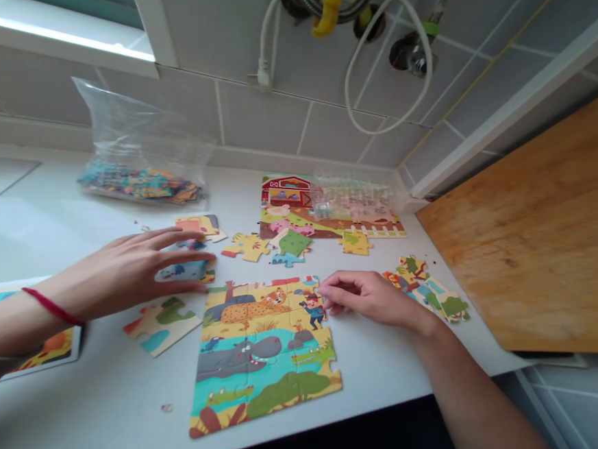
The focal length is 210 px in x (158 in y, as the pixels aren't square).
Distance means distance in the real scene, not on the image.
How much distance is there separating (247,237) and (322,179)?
22.9 centimetres

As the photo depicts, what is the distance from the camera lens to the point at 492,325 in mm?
332

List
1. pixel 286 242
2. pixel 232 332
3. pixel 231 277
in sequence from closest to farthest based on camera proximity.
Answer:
pixel 232 332
pixel 231 277
pixel 286 242

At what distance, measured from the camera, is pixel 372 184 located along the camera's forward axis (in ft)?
1.33

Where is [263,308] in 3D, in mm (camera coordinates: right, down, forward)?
(-45, 151, 318)

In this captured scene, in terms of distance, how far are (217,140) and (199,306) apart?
0.38 metres

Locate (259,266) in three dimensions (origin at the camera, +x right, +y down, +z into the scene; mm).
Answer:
(-59, 86, 360)

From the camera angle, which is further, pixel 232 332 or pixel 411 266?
pixel 411 266

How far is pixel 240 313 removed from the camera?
1.020ft

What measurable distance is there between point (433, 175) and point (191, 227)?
0.46m

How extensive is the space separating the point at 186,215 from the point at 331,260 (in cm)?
27.3

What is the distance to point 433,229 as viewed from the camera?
17.57 inches

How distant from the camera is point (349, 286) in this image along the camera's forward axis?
309 millimetres

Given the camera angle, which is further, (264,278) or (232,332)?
(264,278)

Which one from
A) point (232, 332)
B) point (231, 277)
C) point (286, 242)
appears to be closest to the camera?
point (232, 332)

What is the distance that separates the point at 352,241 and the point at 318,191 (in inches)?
6.50

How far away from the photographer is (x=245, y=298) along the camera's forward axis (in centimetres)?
32.5

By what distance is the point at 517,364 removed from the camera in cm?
30.2

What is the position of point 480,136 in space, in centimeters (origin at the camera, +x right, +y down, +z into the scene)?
(29.8, -19.2, 29.3)

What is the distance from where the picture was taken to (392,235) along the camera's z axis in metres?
0.44

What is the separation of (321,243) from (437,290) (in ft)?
0.79

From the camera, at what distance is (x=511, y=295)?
0.30 meters
